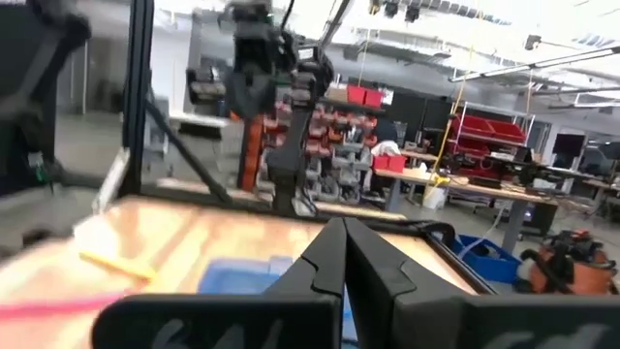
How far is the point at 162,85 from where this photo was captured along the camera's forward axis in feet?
13.589

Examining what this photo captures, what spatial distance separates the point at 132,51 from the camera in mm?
650

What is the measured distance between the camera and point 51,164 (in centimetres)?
73.3

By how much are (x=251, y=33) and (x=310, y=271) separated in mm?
417

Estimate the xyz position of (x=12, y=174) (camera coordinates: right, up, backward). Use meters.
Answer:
(-0.659, 0.001, -0.686)

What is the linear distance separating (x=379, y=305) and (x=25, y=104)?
86.7 centimetres

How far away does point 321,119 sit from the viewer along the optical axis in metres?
2.231

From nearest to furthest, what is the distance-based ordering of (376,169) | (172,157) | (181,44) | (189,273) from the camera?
(189,273)
(376,169)
(172,157)
(181,44)

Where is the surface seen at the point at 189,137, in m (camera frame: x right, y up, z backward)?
(-1.330, 0.417, -3.422)

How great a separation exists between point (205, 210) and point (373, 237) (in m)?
0.683

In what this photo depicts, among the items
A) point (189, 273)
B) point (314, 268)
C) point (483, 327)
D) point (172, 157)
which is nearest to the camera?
point (483, 327)

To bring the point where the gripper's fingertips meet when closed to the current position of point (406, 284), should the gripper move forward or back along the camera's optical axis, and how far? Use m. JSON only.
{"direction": "back", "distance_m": 0.048}

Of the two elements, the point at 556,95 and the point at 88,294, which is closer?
the point at 88,294

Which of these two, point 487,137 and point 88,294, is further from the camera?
point 487,137

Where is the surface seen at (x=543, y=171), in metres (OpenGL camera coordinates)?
(2.364, 0.044, -3.164)

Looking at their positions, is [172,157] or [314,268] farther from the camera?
[172,157]

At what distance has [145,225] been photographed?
59.0 cm

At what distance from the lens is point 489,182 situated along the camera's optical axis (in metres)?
2.588

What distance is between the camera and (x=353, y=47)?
4.287 metres

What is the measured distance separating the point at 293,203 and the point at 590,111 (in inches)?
218.67

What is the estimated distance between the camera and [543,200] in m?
2.494

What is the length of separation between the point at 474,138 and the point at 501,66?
1.516 m

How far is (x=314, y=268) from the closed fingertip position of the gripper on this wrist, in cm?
4.1

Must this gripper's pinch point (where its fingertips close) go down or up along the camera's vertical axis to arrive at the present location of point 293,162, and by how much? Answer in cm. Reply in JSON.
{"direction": "up", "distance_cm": 4.8}

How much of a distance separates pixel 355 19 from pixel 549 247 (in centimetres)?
342.0

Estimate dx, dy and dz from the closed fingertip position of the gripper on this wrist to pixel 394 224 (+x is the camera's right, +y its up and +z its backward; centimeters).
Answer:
(20.2, -10.6, -69.1)

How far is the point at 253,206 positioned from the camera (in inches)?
29.15
